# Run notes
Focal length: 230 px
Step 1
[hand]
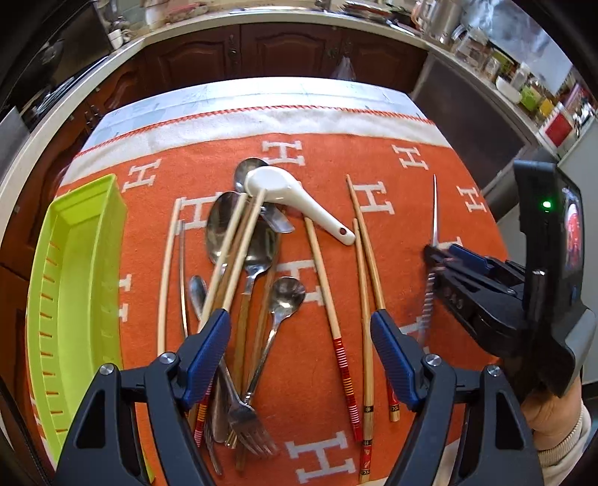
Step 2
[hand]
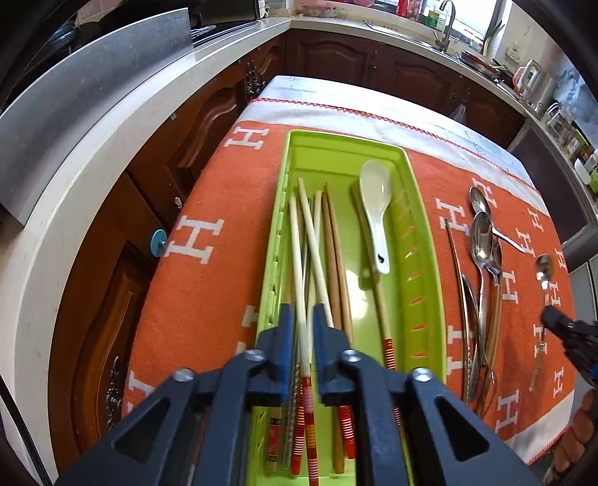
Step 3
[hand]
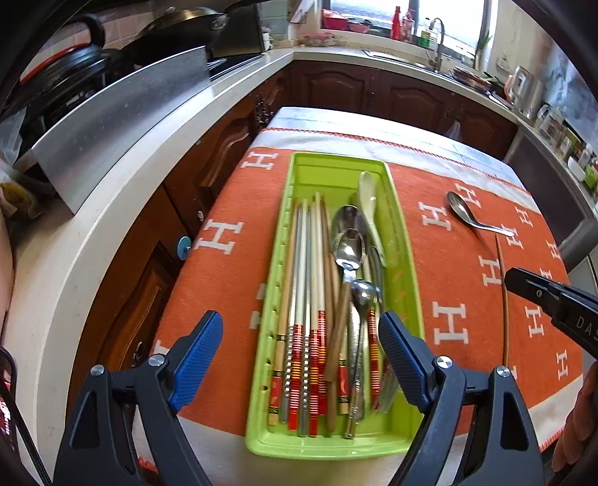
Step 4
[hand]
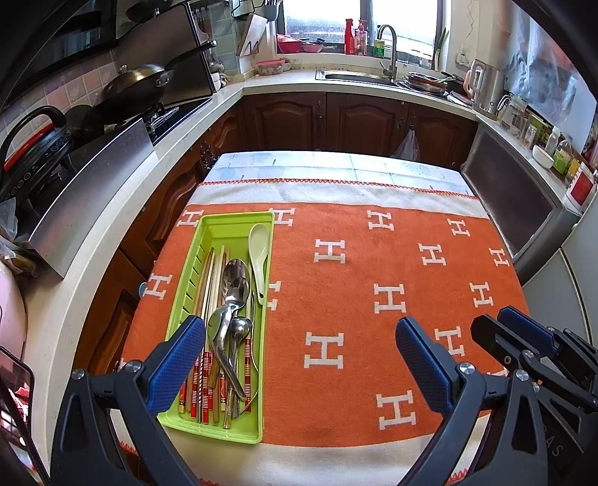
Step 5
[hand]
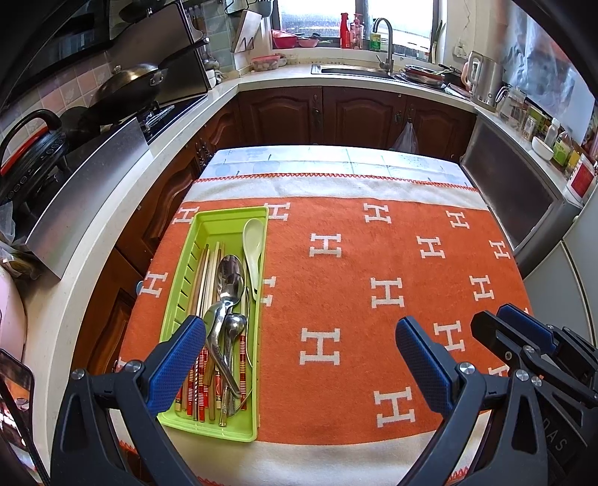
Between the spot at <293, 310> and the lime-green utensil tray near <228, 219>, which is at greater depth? The lime-green utensil tray near <228, 219>
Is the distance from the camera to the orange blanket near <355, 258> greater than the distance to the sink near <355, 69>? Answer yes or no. No
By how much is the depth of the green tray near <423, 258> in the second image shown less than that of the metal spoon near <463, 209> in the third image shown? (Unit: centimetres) 11.4 centimeters
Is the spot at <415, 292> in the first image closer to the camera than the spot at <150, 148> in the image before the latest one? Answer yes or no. Yes
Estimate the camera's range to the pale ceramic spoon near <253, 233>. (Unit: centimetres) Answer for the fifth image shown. 32.7 centimeters
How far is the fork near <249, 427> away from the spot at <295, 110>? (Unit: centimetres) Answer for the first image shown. 36.1 centimeters
